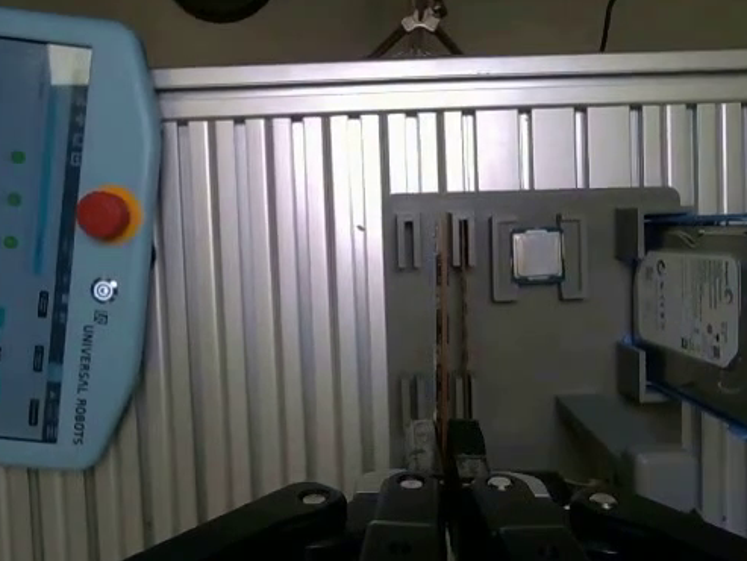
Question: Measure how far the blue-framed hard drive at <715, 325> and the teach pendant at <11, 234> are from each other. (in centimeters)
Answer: Approx. 42.9 cm.

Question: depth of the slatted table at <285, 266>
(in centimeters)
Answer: Approx. 41.9 cm.

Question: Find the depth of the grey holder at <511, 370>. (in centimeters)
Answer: Approx. 41.8 cm.

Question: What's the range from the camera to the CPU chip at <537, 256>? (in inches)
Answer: Approx. 15.9 in.

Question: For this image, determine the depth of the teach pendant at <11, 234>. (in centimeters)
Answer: Approx. 38.7 cm.

